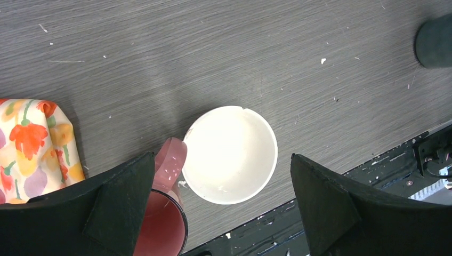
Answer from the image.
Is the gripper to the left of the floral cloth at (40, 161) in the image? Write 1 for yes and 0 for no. 0
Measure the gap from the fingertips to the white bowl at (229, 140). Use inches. ~6.7 in.
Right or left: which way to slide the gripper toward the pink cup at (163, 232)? Left.
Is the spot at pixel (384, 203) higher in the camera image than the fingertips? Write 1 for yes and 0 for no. 0.
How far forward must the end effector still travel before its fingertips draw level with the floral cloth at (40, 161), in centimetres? ~4.0 cm.
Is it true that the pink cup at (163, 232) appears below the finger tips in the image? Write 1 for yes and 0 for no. 1.
